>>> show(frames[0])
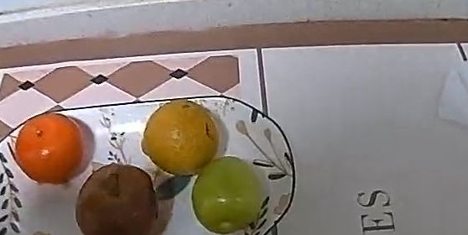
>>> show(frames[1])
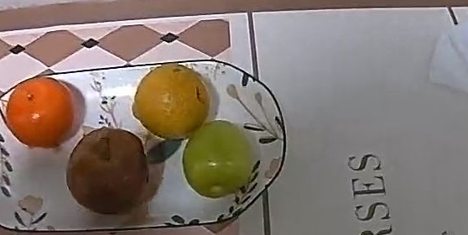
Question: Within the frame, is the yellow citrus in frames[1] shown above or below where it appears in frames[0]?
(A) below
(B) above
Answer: (B) above

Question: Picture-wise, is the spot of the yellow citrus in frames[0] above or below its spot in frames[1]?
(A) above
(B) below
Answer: (B) below

